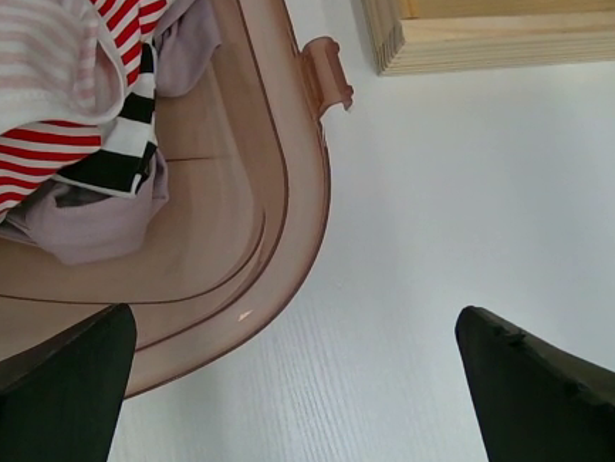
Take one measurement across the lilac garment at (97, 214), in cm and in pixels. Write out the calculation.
Real size ≈ 9.0 cm
Opposite edges: (12, 239), (167, 195)
Apparent size = sqrt((167 - 12)^2 + (239 - 195)^2) = 161 px
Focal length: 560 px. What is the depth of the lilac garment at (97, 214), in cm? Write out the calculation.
Distance = focal length * real size / apparent size = 560 * 9.0 / 161 = 31.3 cm
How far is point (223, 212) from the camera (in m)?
0.35
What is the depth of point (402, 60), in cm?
39.5
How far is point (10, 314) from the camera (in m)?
0.31
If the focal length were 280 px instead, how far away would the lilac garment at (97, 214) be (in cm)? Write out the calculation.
Distance = focal length * real size / apparent size = 280 * 9.0 / 161 = 15.7 cm
